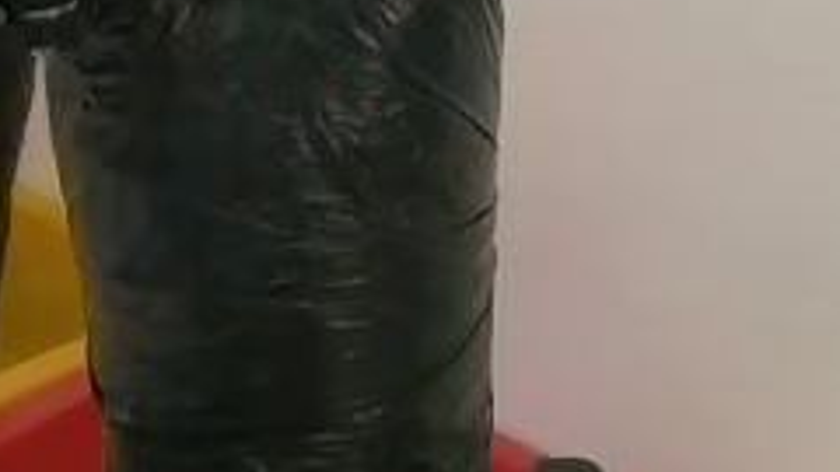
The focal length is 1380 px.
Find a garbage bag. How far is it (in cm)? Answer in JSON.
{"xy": [271, 138], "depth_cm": 12.2}
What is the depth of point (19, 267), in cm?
54.0
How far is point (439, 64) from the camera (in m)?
0.125
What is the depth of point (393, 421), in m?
0.134
